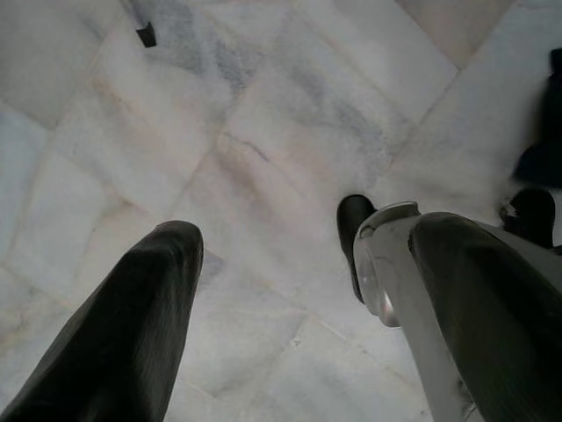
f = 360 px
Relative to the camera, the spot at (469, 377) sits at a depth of 8 centimeters.
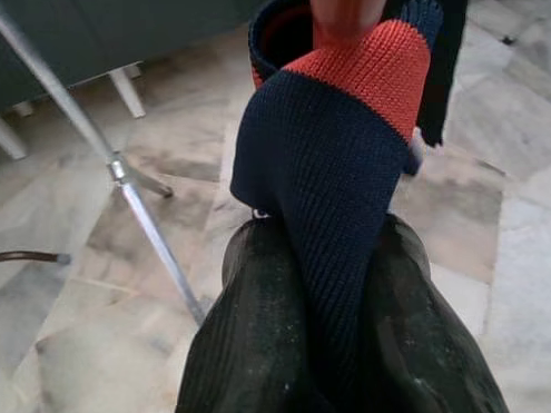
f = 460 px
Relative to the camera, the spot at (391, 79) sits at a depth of 7 centimeters.
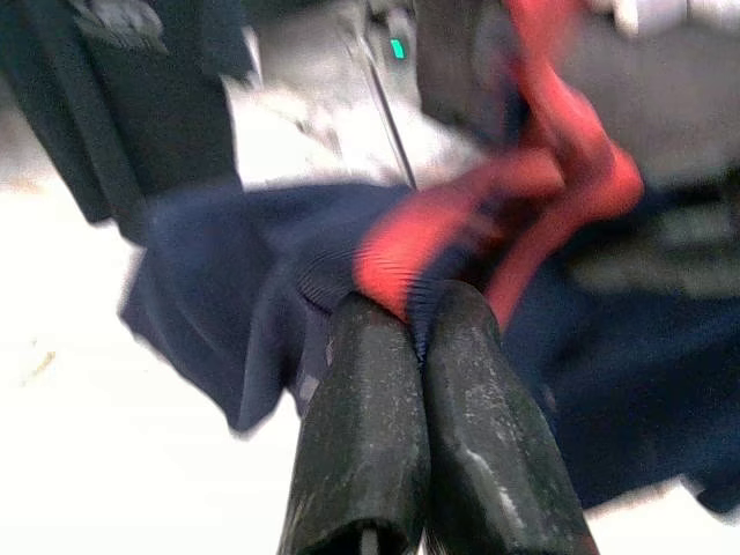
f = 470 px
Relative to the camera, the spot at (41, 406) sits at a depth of 83 centimeters.
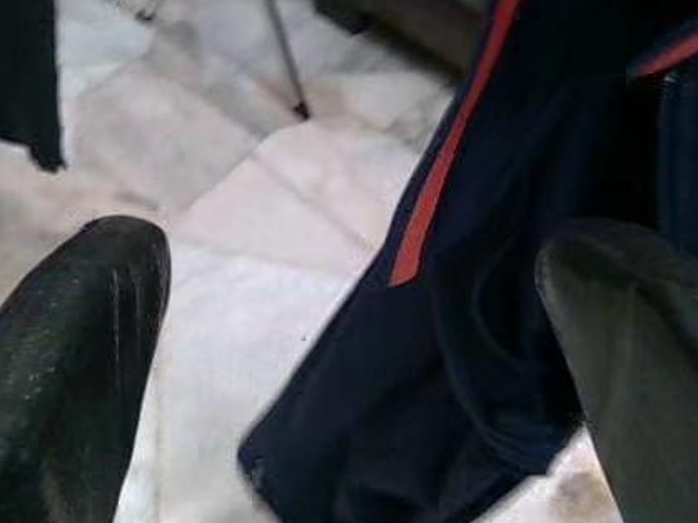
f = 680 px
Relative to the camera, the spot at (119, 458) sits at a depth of 8 centimeters.
